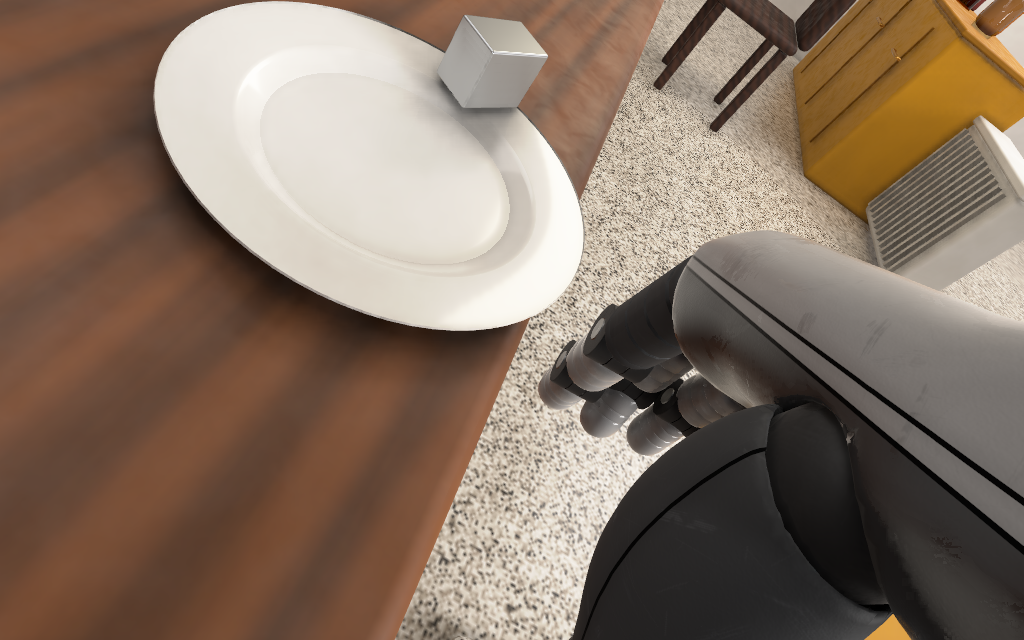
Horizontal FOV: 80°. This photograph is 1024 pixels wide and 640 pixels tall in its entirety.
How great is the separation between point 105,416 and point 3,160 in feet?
0.451

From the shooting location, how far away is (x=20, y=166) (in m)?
0.283

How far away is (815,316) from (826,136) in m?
3.632

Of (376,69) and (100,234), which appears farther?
(376,69)

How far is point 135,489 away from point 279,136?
0.220 metres

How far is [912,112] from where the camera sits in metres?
2.870

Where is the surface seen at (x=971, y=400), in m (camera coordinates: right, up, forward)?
(0.058, -0.010, 0.078)

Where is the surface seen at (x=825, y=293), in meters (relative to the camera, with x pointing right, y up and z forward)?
(0.056, 0.005, 0.110)

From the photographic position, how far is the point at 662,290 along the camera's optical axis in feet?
0.606

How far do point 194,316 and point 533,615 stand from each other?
3.397ft

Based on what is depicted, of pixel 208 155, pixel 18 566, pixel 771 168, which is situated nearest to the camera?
pixel 18 566

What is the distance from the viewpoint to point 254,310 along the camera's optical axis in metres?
0.300

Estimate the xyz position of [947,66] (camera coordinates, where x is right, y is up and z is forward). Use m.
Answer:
(1.921, 1.118, 2.714)

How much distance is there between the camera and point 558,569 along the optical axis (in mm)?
1220

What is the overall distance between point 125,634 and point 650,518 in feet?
0.653

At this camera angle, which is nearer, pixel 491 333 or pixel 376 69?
pixel 491 333

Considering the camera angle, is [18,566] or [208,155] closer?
[18,566]

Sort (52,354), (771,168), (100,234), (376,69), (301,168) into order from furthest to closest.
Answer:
(771,168) > (376,69) > (301,168) > (100,234) > (52,354)

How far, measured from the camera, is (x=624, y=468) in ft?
4.781

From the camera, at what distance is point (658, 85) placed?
9.480 feet

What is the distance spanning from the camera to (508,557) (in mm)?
1182

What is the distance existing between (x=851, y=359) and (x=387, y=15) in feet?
1.706

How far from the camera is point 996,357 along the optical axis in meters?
0.079
